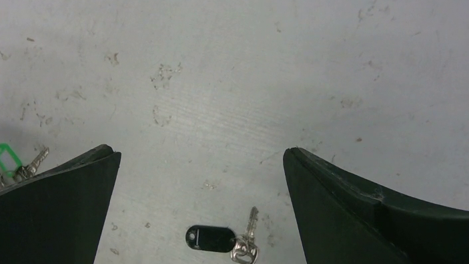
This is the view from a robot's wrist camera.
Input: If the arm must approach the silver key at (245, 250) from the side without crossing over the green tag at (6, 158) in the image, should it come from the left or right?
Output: right
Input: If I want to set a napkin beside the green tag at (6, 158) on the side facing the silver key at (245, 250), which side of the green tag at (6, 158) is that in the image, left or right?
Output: right
